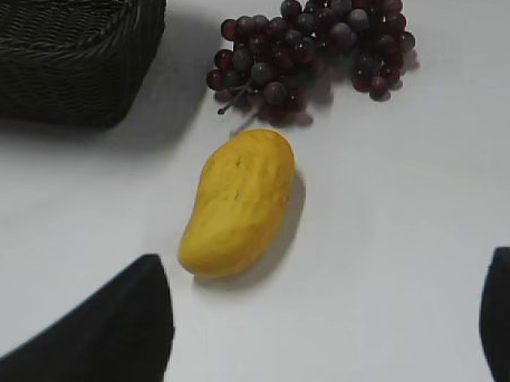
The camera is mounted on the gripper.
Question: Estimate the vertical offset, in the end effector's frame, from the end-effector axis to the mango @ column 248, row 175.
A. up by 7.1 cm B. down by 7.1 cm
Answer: B. down by 7.1 cm

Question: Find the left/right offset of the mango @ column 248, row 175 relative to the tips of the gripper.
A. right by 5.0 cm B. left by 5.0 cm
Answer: B. left by 5.0 cm

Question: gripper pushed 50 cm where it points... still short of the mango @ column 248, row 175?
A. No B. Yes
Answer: A. No

